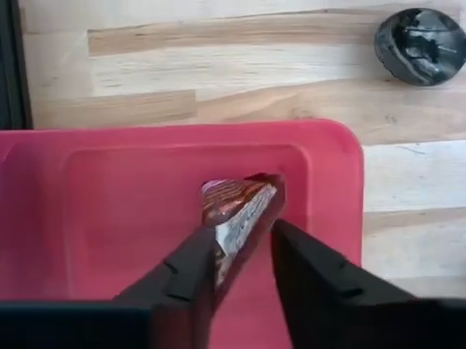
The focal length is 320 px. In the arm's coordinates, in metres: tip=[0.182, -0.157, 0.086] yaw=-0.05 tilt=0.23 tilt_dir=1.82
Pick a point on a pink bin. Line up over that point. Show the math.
Pink bin: at (163, 136)
Where the gripper would land: (241, 186)
Gap right in the image ≈ -0.051 m
Gap up in the image ≈ 0.034 m
Image right, in the arm's axes = (cos(yaw), sin(yaw)) = (cos(-0.05), sin(-0.05)) = (0.999, -0.050)
Image up, in the arm's axes = (-sin(yaw), cos(yaw)) = (0.050, 0.999)
Move = gap right × image right + gap up × image up = -0.051 × (0.999, -0.050) + 0.034 × (0.050, 0.999) = (-0.049, 0.037) m
New position = tip + move = (0.182, -0.157) + (-0.049, 0.037) = (0.133, -0.120) m
Distance to move = √((-0.049)² + 0.037²) = 0.061 m
Lined up before the move (within 0.02 m)? 0.061 ≥ 0.02, so no
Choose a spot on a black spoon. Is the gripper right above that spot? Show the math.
Black spoon: at (416, 44)
Where the gripper would land: (241, 186)
Gap right in the image ≈ 0.094 m
Gap up in the image ≈ 0.083 m
Image right, in the arm's axes = (cos(yaw), sin(yaw)) = (cos(-0.05), sin(-0.05)) = (0.999, -0.050)
Image up, in the arm's axes = (-sin(yaw), cos(yaw)) = (0.050, 0.999)
Move = gap right × image right + gap up × image up = 0.094 × (0.999, -0.050) + 0.083 × (0.050, 0.999) = (0.098, 0.078) m
New position = tip + move = (0.182, -0.157) + (0.098, 0.078) = (0.280, -0.079) m
Distance to move = √(0.098² + 0.078²) = 0.125 m
Lined up (within 0.02 m)? 0.125 ≥ 0.02, so no
